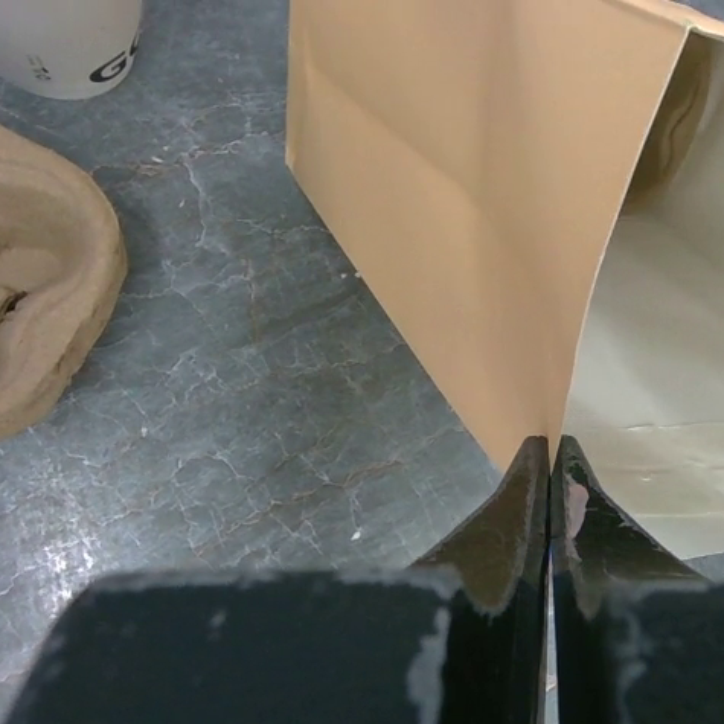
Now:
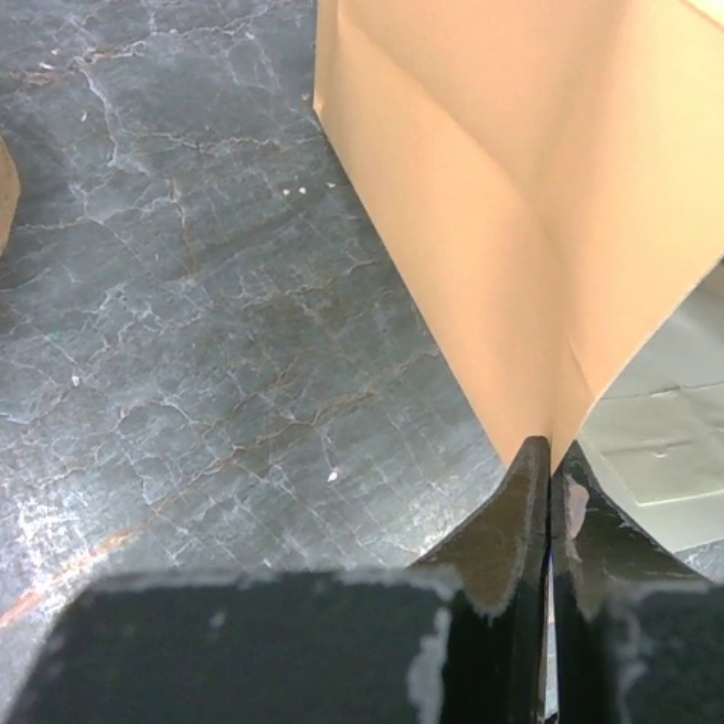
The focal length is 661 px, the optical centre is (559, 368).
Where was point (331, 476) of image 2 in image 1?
[355, 535]
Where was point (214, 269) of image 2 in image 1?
[273, 340]
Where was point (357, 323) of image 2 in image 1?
[393, 397]
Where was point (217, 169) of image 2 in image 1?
[286, 253]
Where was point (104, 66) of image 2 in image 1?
[204, 161]
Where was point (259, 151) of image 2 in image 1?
[326, 239]
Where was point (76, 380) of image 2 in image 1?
[145, 431]
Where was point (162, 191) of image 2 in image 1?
[238, 269]
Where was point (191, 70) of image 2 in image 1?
[275, 167]
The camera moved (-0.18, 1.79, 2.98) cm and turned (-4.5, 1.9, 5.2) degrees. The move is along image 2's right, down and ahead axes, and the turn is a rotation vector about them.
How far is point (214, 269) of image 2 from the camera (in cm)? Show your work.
In image 1: (273, 340)
Lens distortion: small
Corrected for the turn = (273, 340) rotated by (4.5, -1.9, -5.2) degrees = (241, 315)
Disparity in y = 315 - 269 = 46 px
Pixels from centre = 315 - 368 = -53 px
Depth = (focal length * move down - pixels from centre * move ahead) / disparity = (661 * 1.79 - (-53) * 2.98) / 46 = (1183.19 - (-157.94)) / 46 = 1341.13 / 46 = 29.2 cm
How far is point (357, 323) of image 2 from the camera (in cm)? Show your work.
In image 1: (393, 397)
Lens distortion: small
Corrected for the turn = (393, 397) rotated by (4.5, -1.9, -5.2) degrees = (371, 361)
Disparity in y = 361 - 323 = 38 px
Pixels from centre = 361 - 368 = -7 px
Depth = (focal length * move down - pixels from centre * move ahead) / disparity = (661 * 1.79 - (-7) * 2.98) / 38 = (1183.19 - (-20.86)) / 38 = 1204.05 / 38 = 31.7 cm
